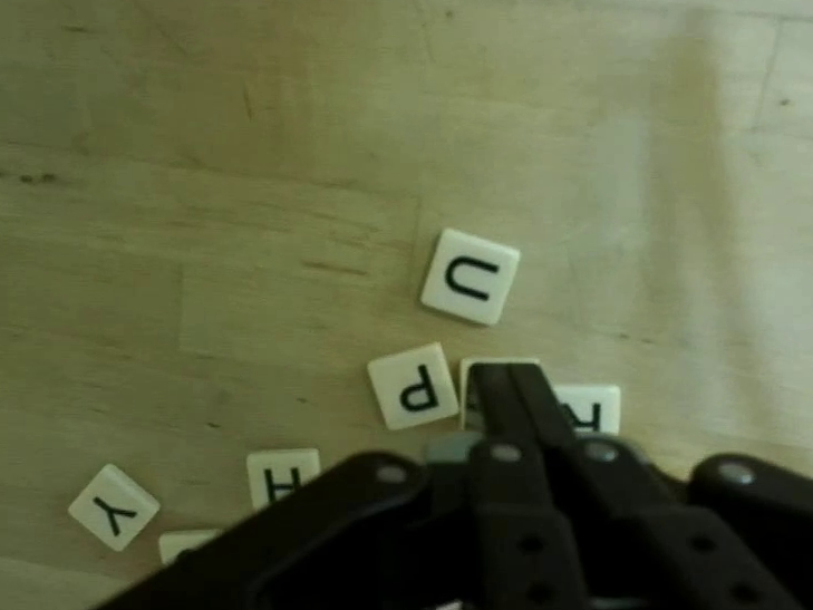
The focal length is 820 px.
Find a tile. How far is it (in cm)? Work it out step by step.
Position in the image: (116, 506)
Endpoints: (88, 486), (140, 531)
Size in pixels = sqrt((140 - 88)^2 + (531 - 486)^2) = 69 px
Physical size: about 1.8 cm
Depth = focal length * physical size / size in pixels = 820 * 1.8 / 69 = 21.4 cm
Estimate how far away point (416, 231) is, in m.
0.19
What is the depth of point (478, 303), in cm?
19.1
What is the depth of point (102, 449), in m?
0.22
